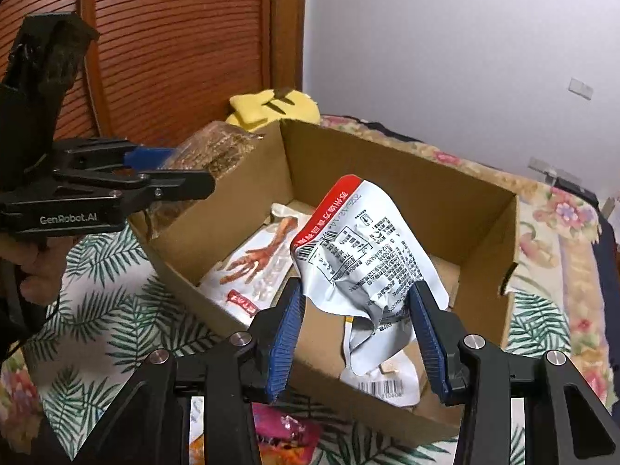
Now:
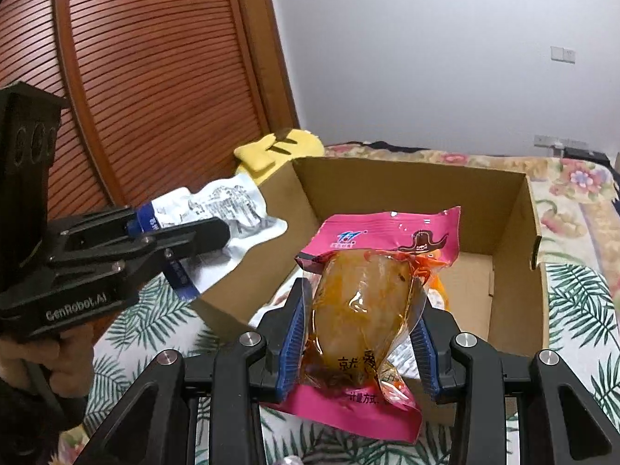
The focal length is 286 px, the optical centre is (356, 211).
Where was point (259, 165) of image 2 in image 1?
[251, 118]
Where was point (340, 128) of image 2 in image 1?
[340, 101]
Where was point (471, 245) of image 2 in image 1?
[442, 250]
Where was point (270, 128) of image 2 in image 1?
[271, 83]
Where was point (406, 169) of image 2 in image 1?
[395, 157]
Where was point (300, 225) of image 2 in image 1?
[273, 187]
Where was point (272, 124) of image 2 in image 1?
[274, 81]
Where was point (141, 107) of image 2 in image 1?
[148, 36]
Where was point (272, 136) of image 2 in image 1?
[271, 92]
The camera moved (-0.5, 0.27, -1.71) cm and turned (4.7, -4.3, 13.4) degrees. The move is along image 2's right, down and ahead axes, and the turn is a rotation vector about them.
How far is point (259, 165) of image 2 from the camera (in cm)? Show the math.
In image 1: (251, 118)
Lens distortion: too large to triangulate
Estimated depth ≈ 93.6 cm
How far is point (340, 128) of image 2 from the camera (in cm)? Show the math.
In image 1: (340, 101)
Lens distortion: too large to triangulate
Estimated depth ≈ 218.2 cm
